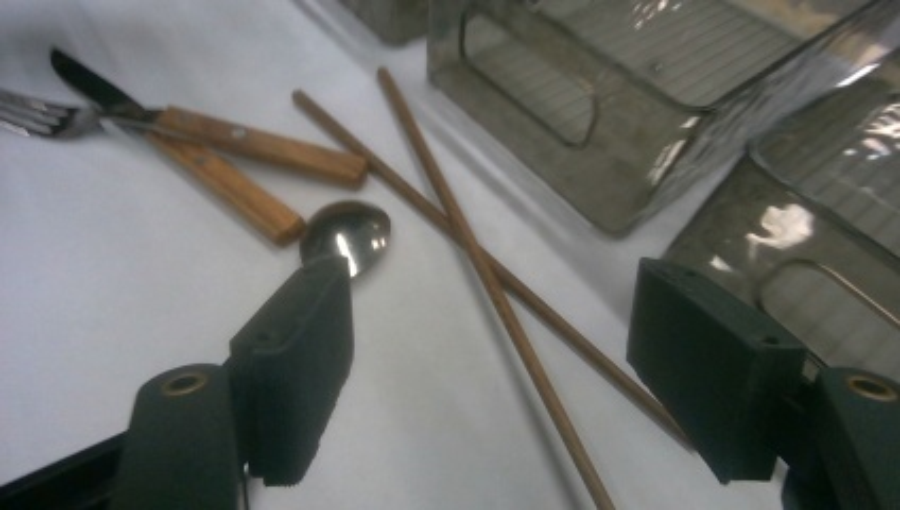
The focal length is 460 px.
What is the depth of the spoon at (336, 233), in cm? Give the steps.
Actual size ≈ 3.5 cm
Edges: (308, 224), (383, 248)
Size in pixels = √((383 − 308)² + (248 − 224)²) = 79 px
Depth = focal length × actual size / size in pixels = 460 × 3.5 / 79 = 20.4 cm
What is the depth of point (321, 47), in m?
0.282
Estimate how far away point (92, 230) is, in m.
0.200
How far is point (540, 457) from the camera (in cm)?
16.3
